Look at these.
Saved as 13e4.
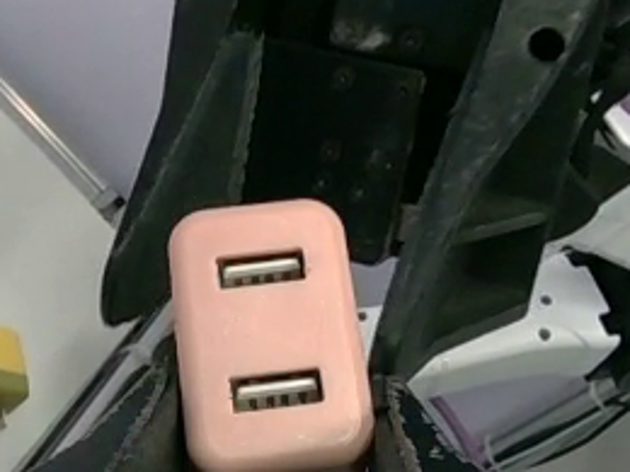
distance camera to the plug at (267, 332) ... 132 mm
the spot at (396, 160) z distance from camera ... 222 mm
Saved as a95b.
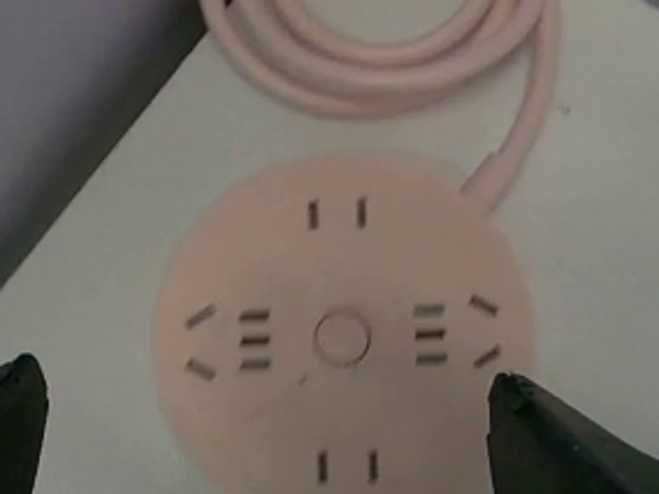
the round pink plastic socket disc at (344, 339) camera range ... 246 mm
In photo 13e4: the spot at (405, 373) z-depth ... 167 mm
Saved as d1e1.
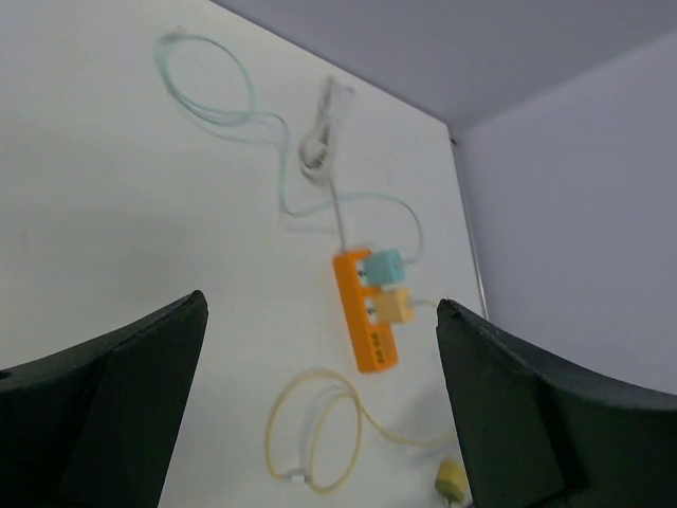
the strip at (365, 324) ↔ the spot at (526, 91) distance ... 591 mm
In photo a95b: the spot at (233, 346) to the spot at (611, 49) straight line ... 146 mm
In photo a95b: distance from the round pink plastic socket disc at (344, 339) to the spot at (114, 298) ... 71 mm
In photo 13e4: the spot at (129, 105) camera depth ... 773 mm
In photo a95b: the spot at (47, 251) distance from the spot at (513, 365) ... 139 mm
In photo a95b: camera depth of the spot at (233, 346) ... 245 mm
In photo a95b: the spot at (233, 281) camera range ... 249 mm
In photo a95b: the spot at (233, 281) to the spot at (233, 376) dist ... 26 mm
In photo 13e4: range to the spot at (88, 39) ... 768 mm
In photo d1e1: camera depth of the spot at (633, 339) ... 706 mm
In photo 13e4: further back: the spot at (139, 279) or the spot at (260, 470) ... the spot at (139, 279)
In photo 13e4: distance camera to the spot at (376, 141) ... 222 mm
